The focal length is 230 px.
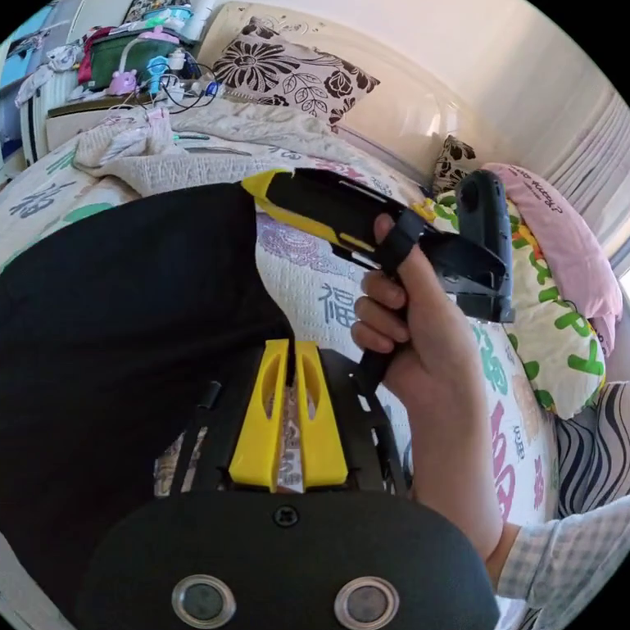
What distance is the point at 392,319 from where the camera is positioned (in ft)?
0.429

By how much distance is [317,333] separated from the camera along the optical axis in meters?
0.205

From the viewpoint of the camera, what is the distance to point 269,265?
0.759 feet

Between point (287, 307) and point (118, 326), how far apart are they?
141 mm

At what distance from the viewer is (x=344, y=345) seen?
0.695 feet

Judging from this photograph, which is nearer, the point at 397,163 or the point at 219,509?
the point at 219,509

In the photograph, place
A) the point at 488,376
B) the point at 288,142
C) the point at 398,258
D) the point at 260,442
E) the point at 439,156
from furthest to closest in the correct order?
the point at 439,156, the point at 288,142, the point at 488,376, the point at 398,258, the point at 260,442

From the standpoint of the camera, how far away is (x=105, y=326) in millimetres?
115

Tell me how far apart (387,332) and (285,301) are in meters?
0.110

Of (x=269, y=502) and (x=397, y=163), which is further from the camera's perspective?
(x=397, y=163)

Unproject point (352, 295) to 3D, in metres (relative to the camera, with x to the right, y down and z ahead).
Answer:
(0.043, -0.022, 0.260)

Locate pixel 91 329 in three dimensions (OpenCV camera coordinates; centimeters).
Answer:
(-15.2, 0.6, 11.0)

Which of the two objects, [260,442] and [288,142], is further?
[288,142]

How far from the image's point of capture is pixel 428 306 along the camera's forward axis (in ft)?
0.361

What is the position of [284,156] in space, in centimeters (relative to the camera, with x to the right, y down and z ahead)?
(-6.2, -36.7, 46.2)

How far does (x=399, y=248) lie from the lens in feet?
0.357

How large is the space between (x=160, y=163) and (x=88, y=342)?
0.686ft

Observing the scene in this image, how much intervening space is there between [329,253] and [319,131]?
528 millimetres

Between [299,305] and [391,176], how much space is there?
80.7cm

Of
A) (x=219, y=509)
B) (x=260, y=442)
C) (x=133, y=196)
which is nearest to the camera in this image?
(x=219, y=509)

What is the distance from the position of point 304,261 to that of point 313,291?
4.5 cm

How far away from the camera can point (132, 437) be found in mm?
98

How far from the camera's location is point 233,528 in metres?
0.037
